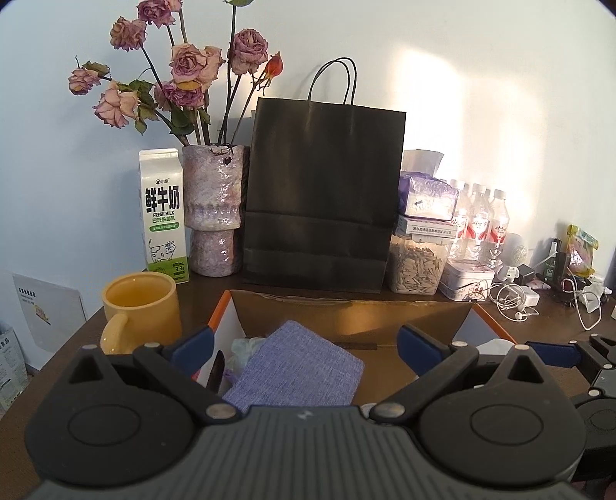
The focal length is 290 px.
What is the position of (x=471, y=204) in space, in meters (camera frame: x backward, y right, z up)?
(-0.553, 0.363, 0.118)

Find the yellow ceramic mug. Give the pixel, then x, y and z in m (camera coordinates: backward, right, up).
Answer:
(140,311), at (-0.258, -0.171, -0.056)

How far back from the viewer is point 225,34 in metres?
0.442

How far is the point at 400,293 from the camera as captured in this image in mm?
517

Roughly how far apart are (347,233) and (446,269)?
0.221 meters

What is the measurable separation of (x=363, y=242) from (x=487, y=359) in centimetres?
40.9

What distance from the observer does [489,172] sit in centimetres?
54.6

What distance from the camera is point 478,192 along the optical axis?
54.5 cm

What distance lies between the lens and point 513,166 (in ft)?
1.767

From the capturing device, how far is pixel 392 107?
0.505 metres

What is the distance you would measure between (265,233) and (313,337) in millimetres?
242

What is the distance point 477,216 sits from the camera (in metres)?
0.547

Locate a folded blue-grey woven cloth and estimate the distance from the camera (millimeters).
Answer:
[295,371], 231 millimeters

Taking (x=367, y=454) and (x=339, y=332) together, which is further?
(x=339, y=332)

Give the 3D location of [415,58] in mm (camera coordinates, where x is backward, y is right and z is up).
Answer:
(-464, 227, 416)

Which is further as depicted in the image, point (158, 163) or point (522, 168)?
point (522, 168)

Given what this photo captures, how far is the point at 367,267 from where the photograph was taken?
1.636ft

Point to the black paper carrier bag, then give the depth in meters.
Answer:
(321, 197), 0.468 meters

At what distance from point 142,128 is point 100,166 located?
29.2 centimetres

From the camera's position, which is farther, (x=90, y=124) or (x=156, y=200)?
(x=90, y=124)
